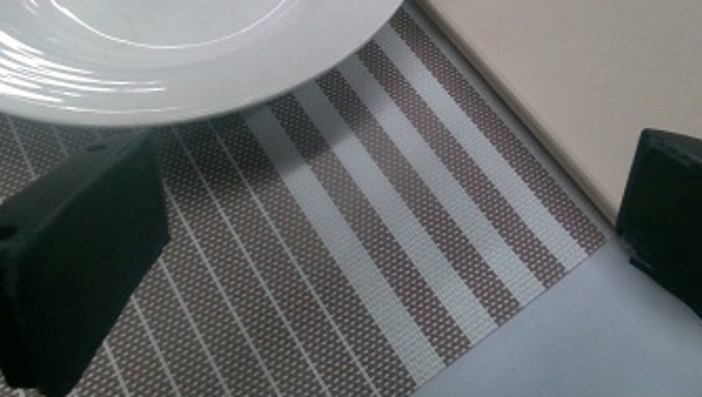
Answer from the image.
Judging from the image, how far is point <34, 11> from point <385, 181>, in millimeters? 153 mm
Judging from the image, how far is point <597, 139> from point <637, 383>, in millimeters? 92 mm
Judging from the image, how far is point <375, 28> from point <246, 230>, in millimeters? 84 mm
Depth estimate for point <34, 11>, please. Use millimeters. 180 mm
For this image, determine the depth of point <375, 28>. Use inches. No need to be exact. 6 in
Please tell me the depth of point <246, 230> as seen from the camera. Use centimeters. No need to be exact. 16 cm
